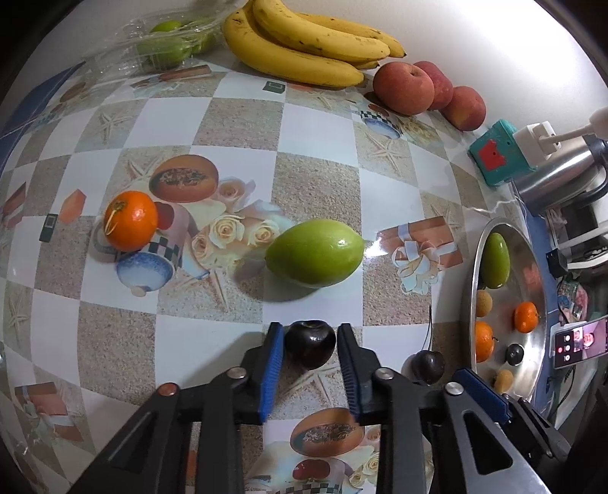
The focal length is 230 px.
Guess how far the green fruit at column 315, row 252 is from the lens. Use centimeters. 11.7
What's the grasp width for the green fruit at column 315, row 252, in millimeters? 48
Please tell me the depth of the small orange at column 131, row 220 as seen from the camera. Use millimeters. 99
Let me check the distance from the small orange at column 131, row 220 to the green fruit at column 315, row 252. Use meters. 0.103
